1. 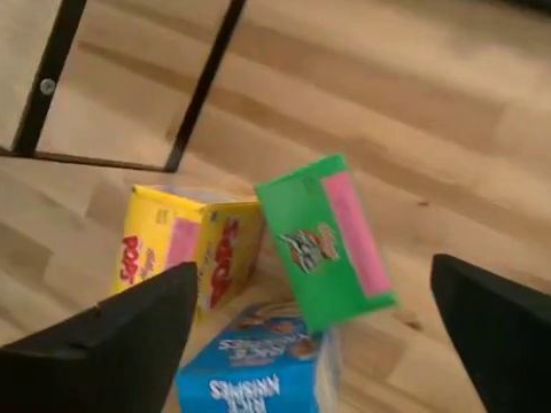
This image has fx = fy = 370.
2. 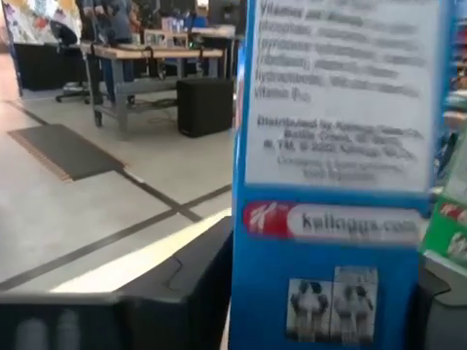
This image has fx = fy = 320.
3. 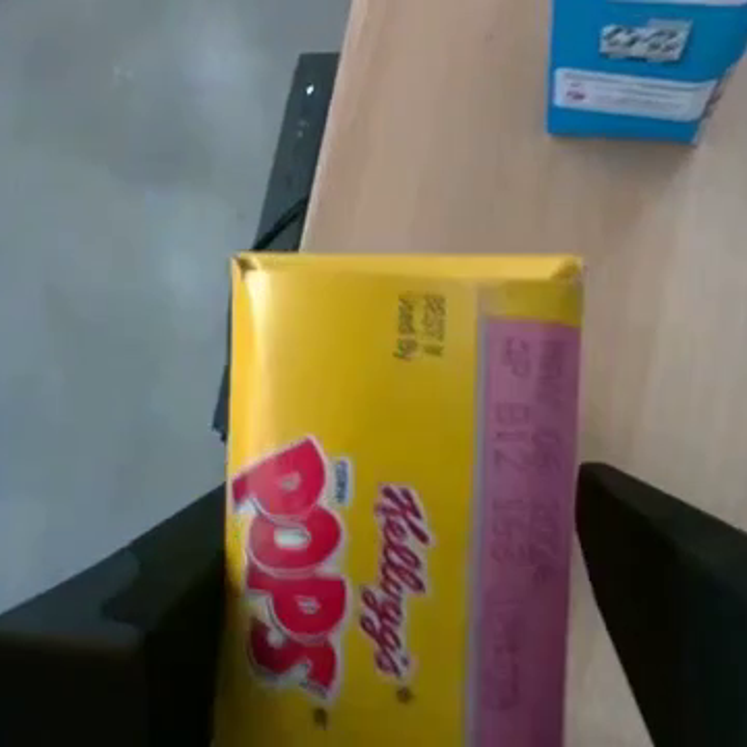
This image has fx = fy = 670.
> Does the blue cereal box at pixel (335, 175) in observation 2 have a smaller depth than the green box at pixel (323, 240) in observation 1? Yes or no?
yes
